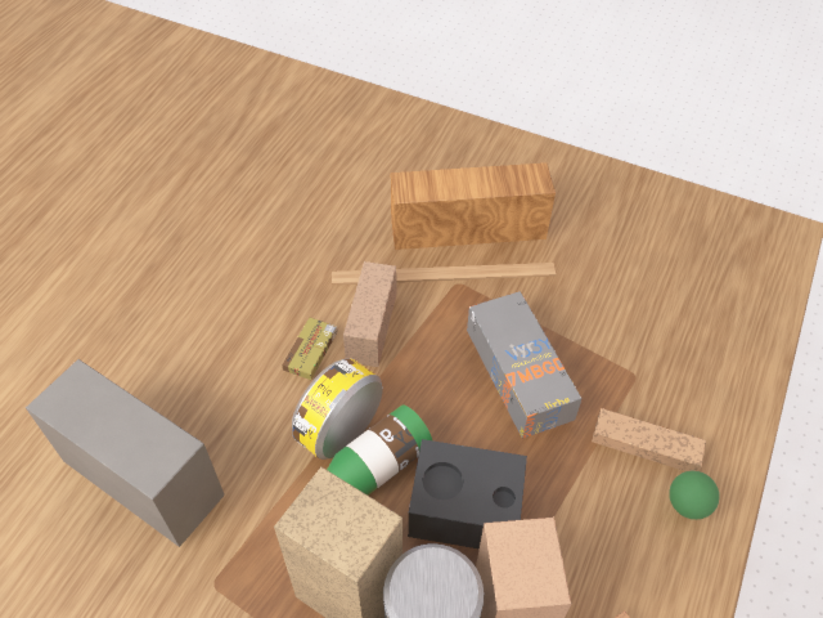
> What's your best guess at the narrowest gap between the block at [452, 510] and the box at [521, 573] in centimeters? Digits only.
1.6
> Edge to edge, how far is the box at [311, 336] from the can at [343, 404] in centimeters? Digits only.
4.0
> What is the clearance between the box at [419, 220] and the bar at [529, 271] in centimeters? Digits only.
2.8
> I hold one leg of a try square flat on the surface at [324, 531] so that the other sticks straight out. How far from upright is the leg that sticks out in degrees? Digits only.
0
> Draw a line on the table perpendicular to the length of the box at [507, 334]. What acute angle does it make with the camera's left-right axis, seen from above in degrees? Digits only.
21
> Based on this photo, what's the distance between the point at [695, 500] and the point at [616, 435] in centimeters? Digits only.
8.6
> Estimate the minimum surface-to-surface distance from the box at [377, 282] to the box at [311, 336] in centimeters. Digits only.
1.6
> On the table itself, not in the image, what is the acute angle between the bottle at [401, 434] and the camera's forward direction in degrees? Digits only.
49
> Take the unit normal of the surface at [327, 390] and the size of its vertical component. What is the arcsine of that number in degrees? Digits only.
78
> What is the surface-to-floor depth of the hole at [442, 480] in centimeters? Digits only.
0.7
